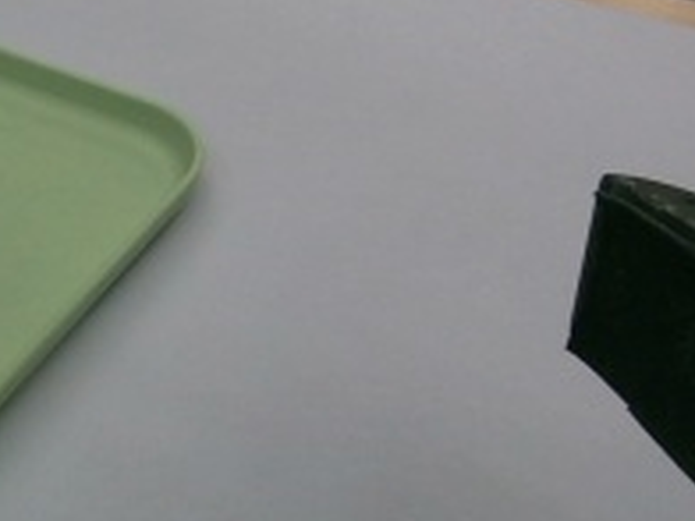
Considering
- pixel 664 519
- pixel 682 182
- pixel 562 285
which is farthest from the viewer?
pixel 682 182

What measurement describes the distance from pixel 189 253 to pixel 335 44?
149mm

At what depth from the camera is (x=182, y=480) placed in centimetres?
17.2

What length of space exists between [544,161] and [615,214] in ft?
0.648

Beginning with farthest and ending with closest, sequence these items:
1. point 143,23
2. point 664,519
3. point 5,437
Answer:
point 143,23
point 664,519
point 5,437

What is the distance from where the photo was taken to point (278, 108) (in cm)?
29.0

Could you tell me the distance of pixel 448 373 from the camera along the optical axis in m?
0.210

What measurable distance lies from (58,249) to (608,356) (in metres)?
0.160

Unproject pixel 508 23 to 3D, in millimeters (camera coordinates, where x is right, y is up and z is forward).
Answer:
(74, 112, 376)

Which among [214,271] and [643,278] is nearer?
[643,278]

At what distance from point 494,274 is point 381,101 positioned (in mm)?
97

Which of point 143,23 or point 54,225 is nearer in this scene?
point 54,225

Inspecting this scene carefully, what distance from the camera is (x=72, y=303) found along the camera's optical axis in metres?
0.189

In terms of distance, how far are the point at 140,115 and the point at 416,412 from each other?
139mm

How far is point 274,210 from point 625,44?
0.215 metres

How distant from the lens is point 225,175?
25.6cm

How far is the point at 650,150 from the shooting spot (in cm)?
30.9

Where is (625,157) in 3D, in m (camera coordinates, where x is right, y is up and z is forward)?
(0.101, 0.038, 0.302)

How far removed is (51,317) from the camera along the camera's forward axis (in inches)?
7.26

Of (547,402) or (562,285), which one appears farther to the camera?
(562,285)

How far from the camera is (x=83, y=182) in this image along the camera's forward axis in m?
0.238

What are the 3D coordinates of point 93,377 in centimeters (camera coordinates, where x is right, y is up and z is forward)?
(-6.4, -2.9, 18.7)

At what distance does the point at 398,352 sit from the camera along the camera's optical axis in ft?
0.695
